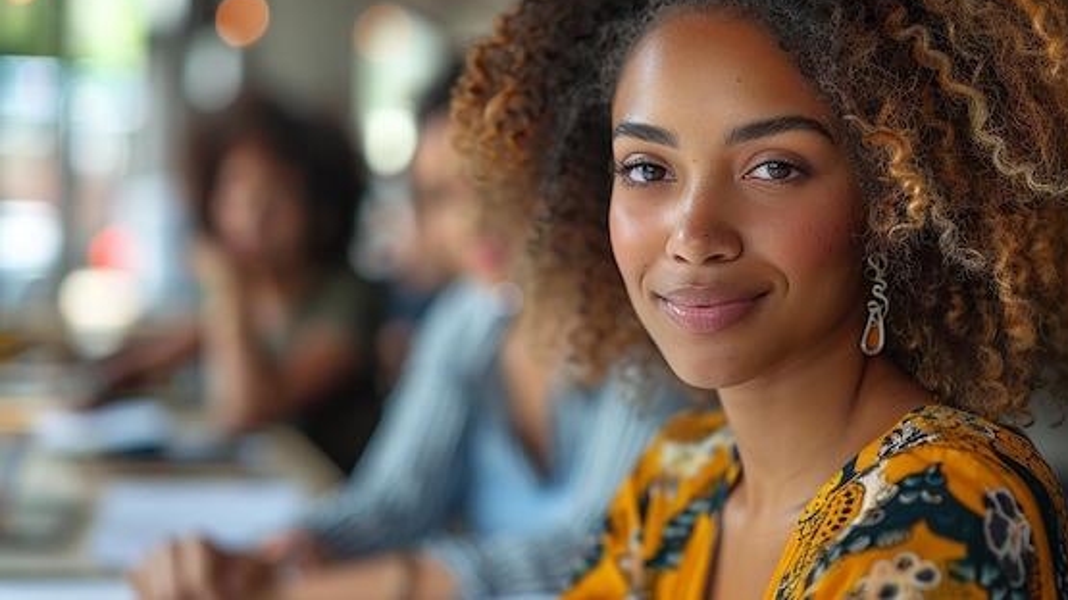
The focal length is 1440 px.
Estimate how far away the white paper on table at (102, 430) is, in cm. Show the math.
Endpoints: (36, 438), (172, 419)
Physical size ≈ 31.9 cm
Size in the image = √((172 - 36)² + (438 - 419)²) = 137 px
Distance = focal length × physical size / size in the image = 1440 × 31.9 / 137 = 335.3 cm
